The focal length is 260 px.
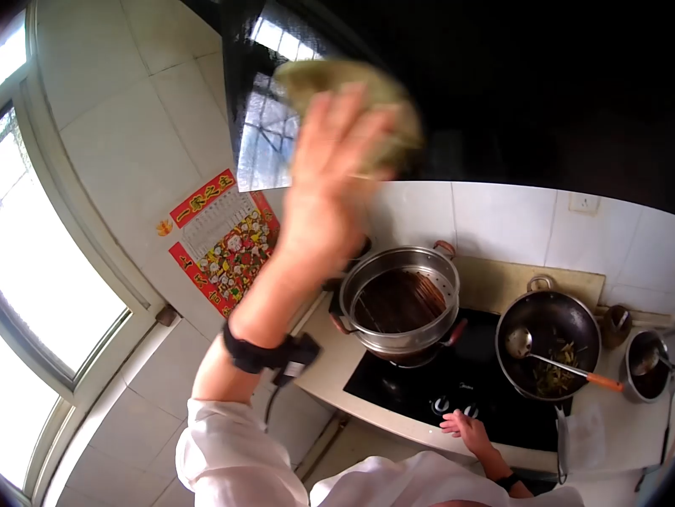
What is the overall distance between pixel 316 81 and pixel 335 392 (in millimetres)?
815

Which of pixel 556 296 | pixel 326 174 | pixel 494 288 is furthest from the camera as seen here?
pixel 494 288

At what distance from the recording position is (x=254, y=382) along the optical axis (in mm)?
262

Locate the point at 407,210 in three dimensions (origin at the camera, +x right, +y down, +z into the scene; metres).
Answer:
(0.225, -0.136, 0.805)

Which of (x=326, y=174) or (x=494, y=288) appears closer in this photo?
(x=326, y=174)

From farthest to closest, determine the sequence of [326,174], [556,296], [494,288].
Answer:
[494,288] → [556,296] → [326,174]

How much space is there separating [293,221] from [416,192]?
2.058 feet

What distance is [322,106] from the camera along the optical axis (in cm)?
19.2

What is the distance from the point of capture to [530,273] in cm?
63.3

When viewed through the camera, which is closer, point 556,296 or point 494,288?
point 556,296

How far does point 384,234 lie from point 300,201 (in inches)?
28.39

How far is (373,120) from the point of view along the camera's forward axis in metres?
0.172

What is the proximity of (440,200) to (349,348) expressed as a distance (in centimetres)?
55.8

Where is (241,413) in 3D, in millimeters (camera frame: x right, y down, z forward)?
(-109, 182, 240)

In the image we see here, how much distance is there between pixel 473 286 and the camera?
800 millimetres

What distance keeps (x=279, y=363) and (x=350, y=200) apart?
68.8cm

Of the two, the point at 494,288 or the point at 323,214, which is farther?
the point at 494,288

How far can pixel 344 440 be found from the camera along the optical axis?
3.879 feet

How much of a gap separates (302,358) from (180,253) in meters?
0.563

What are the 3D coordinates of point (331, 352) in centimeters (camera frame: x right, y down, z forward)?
(-2.0, 34.3, 85.6)

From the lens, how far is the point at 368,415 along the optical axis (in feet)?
2.191

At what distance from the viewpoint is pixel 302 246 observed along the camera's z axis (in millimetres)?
200

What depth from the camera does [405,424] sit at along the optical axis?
603 mm
